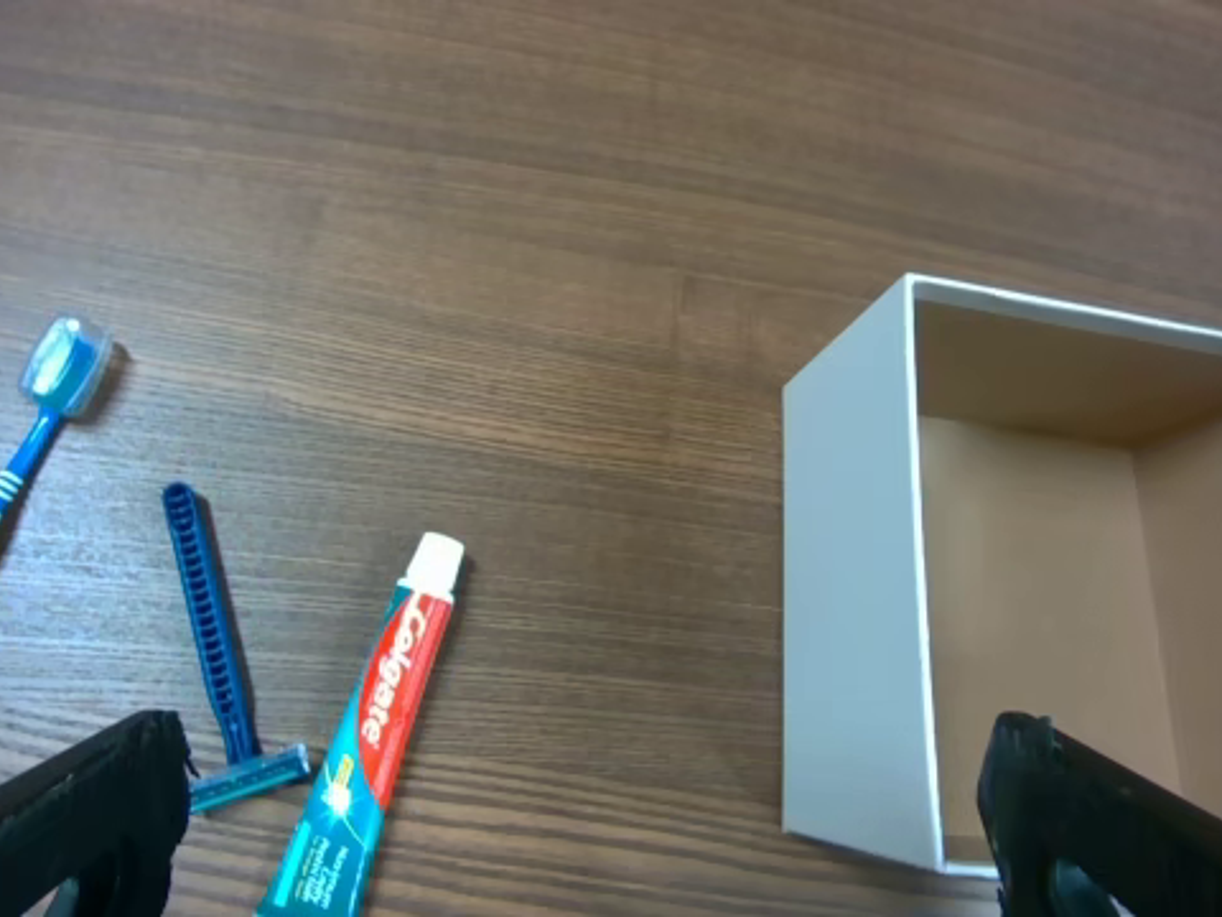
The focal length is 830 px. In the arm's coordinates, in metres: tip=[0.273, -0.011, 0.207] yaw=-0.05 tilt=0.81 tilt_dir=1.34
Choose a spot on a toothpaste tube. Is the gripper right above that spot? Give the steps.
Toothpaste tube: pixel (329, 874)
Where the gripper would land: (472, 750)
Error right in the image ≈ -0.045 m
Error up in the image ≈ -0.039 m
Image right, in the arm's axes = (cos(yaw), sin(yaw)) = (cos(-0.05), sin(-0.05)) = (0.999, -0.050)
Image up, in the arm's axes = (-sin(yaw), cos(yaw)) = (0.050, 0.999)
Move = error right × image right + error up × image up = -0.045 × (0.999, -0.050) + (-0.039) × (0.050, 0.999) = (-0.047, -0.037) m
Target = tip + move = (0.273, -0.011) + (-0.047, -0.037) = (0.226, -0.048) m
Distance to move = √((-0.047)² + (-0.037)²) = 0.060 m
Lined up (within 0.02 m)? 0.060 ≥ 0.02, so no
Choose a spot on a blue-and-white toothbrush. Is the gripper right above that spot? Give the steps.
Blue-and-white toothbrush: pixel (75, 345)
Where the gripper would land: (472, 750)
Error right in the image ≈ -0.152 m
Error up in the image ≈ 0.137 m
Image right, in the arm's axes = (cos(yaw), sin(yaw)) = (cos(-0.05), sin(-0.05)) = (0.999, -0.050)
Image up, in the arm's axes = (-sin(yaw), cos(yaw)) = (0.050, 0.999)
Move = error right × image right + error up × image up = -0.152 × (0.999, -0.050) + 0.137 × (0.050, 0.999) = (-0.145, 0.144) m
Target = tip + move = (0.273, -0.011) + (-0.145, 0.144) = (0.128, 0.133) m
Distance to move = √((-0.145)² + 0.144²) = 0.204 m
Lined up (within 0.02 m)? 0.204 ≥ 0.02, so no
